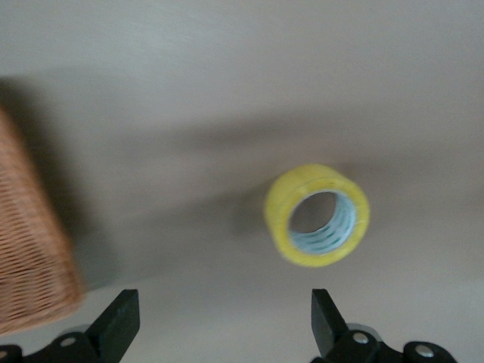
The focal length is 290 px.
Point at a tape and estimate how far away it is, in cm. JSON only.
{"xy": [321, 247], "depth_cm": 33.6}
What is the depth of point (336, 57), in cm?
30.0
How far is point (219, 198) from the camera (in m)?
0.336
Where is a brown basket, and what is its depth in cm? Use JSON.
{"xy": [41, 286], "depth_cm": 29.0}
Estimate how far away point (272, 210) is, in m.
0.316
